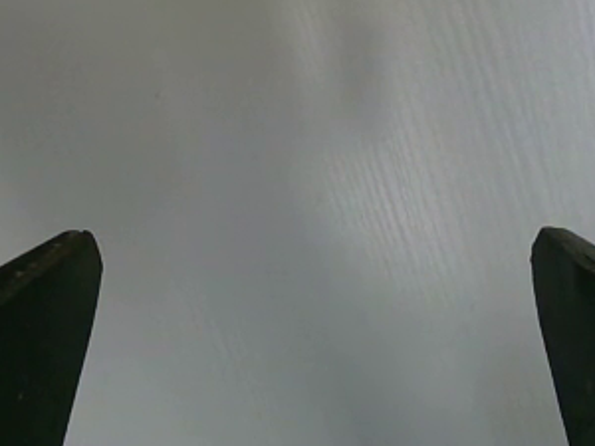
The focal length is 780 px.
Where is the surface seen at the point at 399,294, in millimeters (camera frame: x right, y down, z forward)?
(43, 29, 327)

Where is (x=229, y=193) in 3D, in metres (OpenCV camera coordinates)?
(-0.027, -0.012, 0.313)

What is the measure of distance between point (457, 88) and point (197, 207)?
0.375ft

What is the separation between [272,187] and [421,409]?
0.387 ft

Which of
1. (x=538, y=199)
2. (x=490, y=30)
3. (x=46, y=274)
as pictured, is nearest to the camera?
(x=46, y=274)

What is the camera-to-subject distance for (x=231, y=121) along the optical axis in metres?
0.305

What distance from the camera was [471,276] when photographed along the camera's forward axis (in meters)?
0.326

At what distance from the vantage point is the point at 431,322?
1.088ft

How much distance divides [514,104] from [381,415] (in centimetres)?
14.4

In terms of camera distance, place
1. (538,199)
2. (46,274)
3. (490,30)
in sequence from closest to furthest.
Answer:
1. (46,274)
2. (490,30)
3. (538,199)

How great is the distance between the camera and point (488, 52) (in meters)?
0.300

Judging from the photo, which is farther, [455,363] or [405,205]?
[455,363]

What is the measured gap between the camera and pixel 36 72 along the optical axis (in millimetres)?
298

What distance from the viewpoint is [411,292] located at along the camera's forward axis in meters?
0.327

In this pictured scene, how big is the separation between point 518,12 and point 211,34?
0.394 ft

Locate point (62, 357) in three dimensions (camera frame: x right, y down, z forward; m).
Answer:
(-0.039, 0.022, 0.133)

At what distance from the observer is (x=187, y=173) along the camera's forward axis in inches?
12.22

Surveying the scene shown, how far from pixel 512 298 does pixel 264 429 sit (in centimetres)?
12.0

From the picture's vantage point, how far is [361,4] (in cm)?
29.3

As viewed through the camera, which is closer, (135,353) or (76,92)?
(76,92)

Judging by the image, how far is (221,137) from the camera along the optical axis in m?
0.306

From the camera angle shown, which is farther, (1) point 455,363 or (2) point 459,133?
(1) point 455,363

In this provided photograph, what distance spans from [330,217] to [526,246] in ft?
0.272
